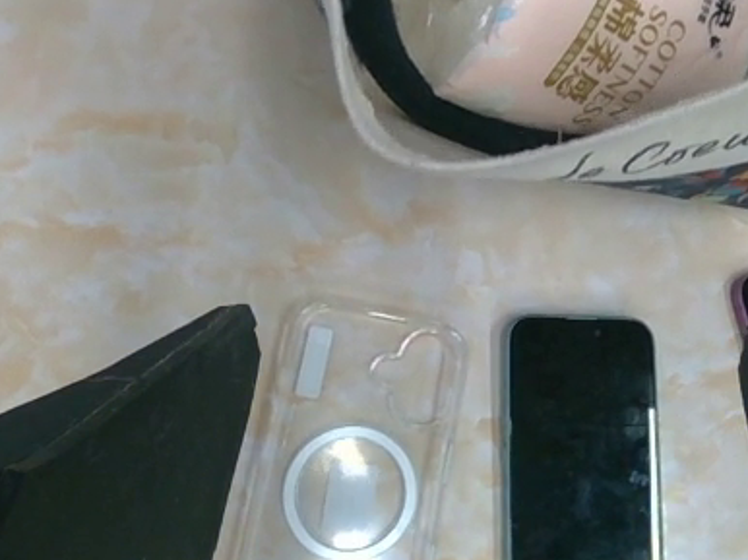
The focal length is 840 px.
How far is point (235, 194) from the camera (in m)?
0.369
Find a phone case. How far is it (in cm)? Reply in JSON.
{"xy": [347, 466], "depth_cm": 35.2}
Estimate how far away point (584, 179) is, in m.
0.265
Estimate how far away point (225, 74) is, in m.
0.381
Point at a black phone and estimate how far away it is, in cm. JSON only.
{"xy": [582, 429], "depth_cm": 37.2}
